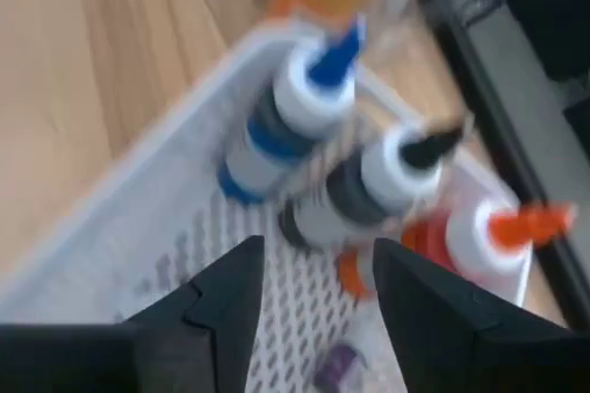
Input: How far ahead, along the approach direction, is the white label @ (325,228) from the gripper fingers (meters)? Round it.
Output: Something like 0.06 meters.
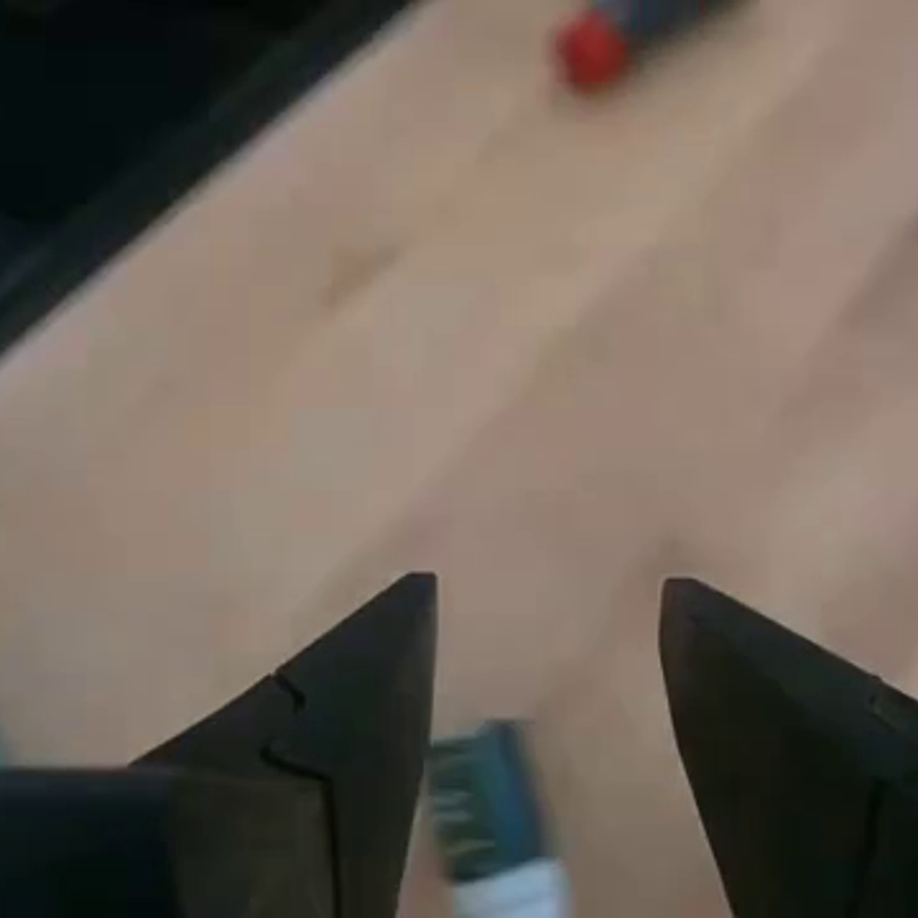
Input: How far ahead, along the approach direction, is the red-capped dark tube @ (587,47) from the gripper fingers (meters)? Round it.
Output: Something like 0.14 meters.
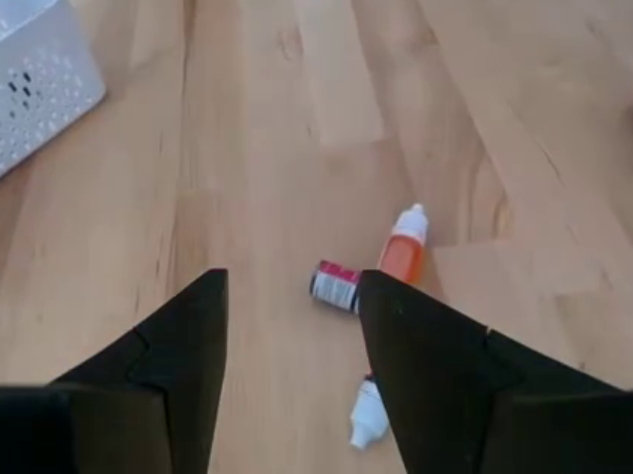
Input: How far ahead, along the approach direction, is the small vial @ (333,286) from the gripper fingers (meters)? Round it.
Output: Something like 0.11 meters.
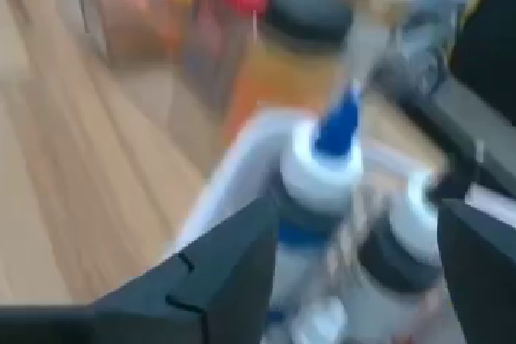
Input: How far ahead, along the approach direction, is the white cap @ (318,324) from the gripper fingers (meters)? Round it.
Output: Something like 0.05 meters.
